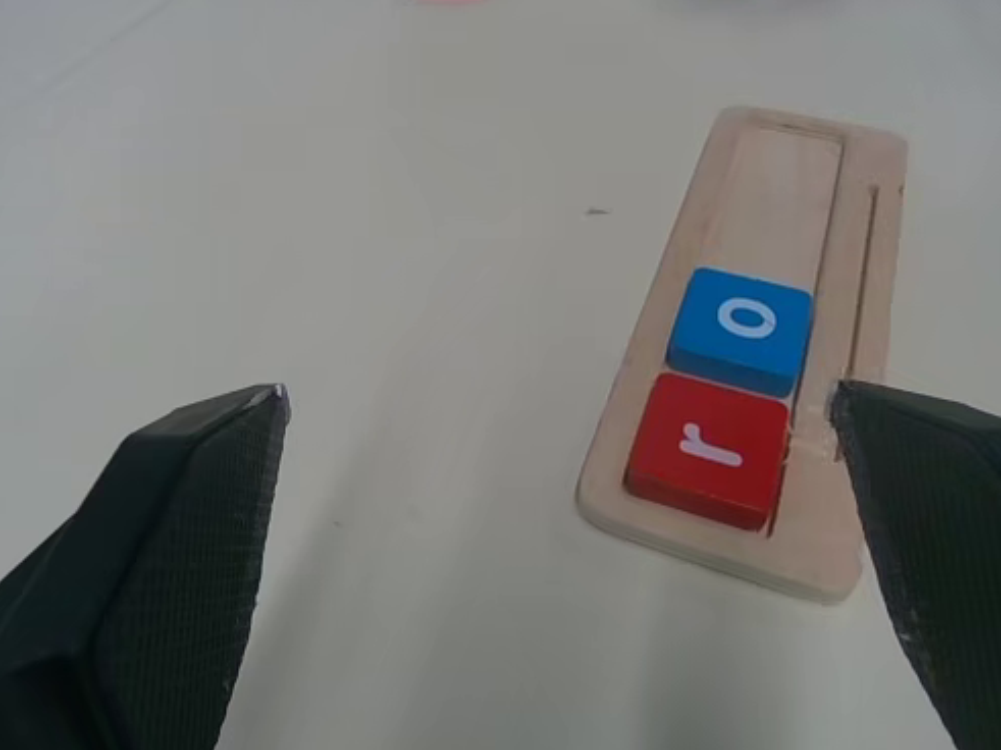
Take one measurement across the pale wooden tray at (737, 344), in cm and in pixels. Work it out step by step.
True span ≈ 5.7 cm
Edges: (636, 326), (881, 371)
Span in pixels = √((881 - 636)² + (371 - 326)²) = 249 px
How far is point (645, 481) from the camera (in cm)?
16.4
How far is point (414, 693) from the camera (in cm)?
14.5
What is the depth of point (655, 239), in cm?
22.7
